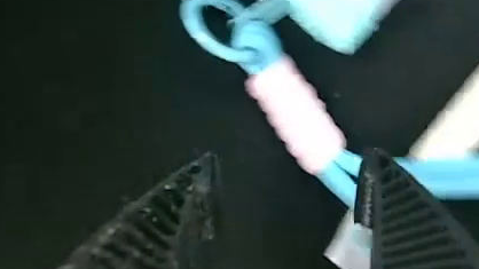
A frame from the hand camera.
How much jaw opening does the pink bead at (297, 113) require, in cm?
1.6 cm.

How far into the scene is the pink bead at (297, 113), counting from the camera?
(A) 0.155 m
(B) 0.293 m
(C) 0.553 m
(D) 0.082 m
A

